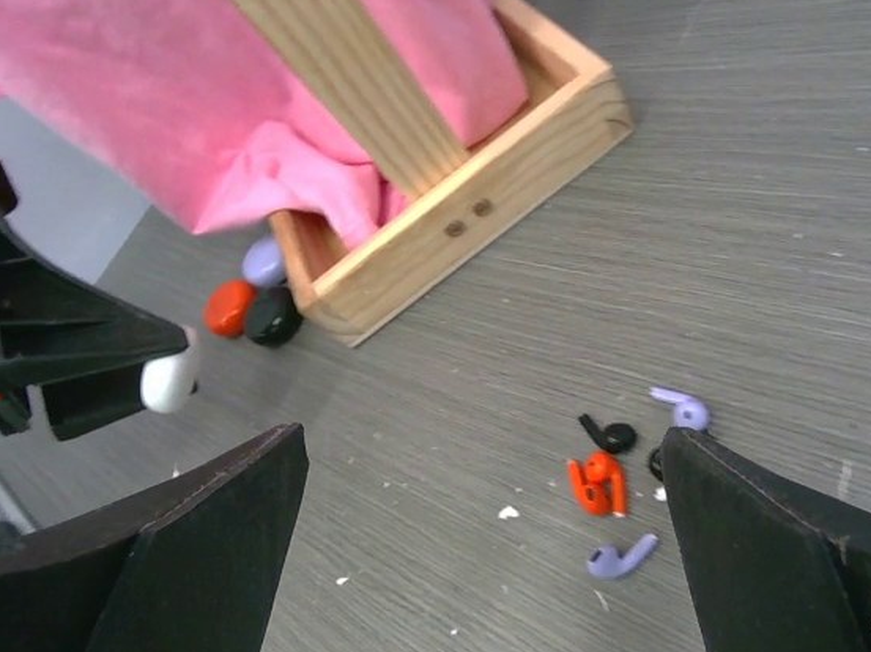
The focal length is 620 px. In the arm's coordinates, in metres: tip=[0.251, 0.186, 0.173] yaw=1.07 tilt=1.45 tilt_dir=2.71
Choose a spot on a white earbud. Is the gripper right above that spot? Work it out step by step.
White earbud: pixel (169, 378)
Where the gripper would land: (650, 578)
Error right in the image ≈ -0.217 m
Error up in the image ≈ 0.102 m
Image right, in the arm's axes = (cos(yaw), sin(yaw)) = (cos(1.07), sin(1.07)) = (0.480, 0.877)
Image up, in the arm's axes = (-sin(yaw), cos(yaw)) = (-0.877, 0.480)
Move = error right × image right + error up × image up = -0.217 × (0.480, 0.877) + 0.102 × (-0.877, 0.480) = (-0.194, -0.141) m
Target = tip + move = (0.251, 0.186) + (-0.194, -0.141) = (0.057, 0.045) m
Length of the move = √((-0.194)² + (-0.141)²) = 0.240 m
Lined up (within 0.02 m)? 0.240 ≥ 0.02, so no
